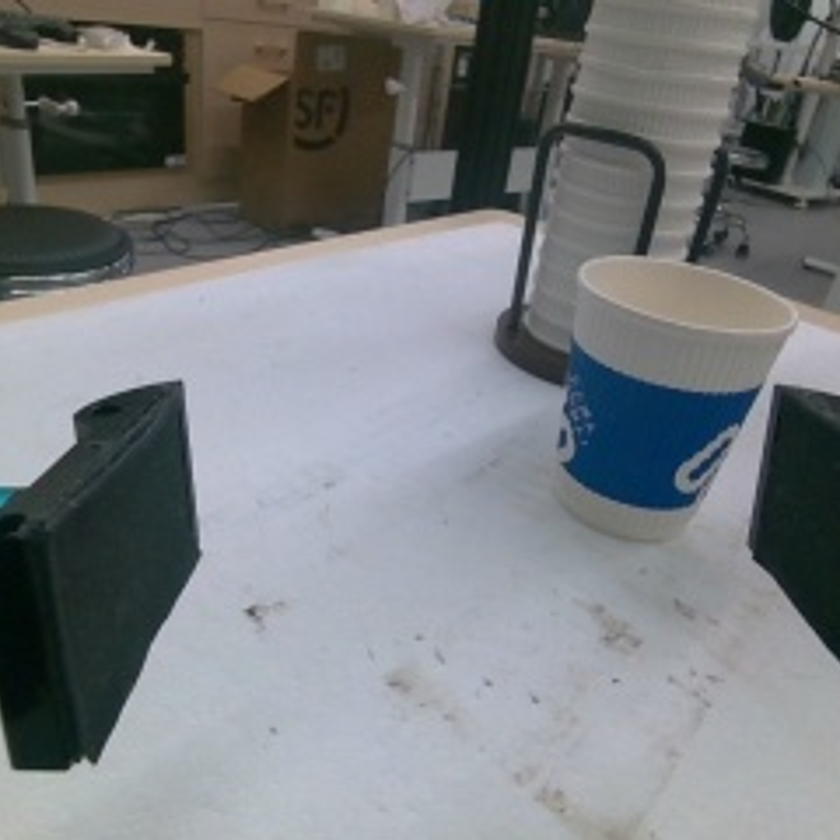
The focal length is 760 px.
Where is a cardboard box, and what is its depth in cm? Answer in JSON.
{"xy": [320, 110], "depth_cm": 259.7}
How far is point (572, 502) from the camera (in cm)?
30.2
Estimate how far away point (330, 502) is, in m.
0.292
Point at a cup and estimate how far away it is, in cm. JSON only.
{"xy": [680, 330], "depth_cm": 24.3}
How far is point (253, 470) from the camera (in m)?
0.305
